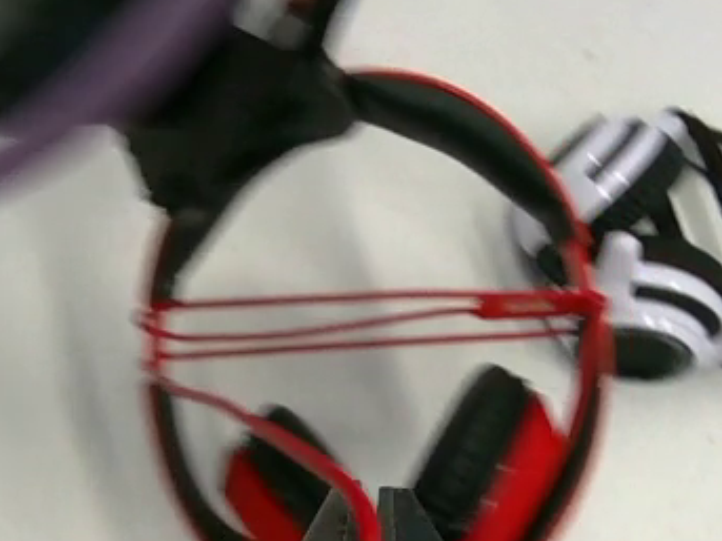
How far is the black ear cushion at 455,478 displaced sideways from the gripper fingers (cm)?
right: 3.2 centimetres

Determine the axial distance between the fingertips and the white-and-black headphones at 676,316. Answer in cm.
21.6 centimetres

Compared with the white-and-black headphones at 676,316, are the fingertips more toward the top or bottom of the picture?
bottom

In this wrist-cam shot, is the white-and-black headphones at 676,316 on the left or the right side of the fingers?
right

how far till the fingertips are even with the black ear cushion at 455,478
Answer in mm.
79 millimetres

